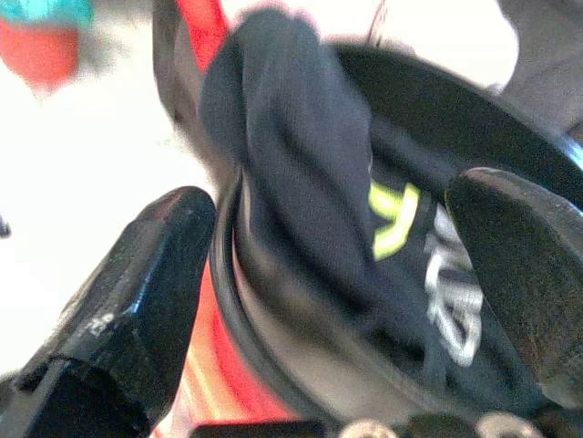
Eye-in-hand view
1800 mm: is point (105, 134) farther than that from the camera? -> No
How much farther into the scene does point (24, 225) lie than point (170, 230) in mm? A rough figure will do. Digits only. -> 712
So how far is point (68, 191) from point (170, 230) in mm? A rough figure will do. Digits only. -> 934
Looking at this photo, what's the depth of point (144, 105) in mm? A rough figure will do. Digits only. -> 1075
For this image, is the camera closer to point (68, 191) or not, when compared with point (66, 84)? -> Yes
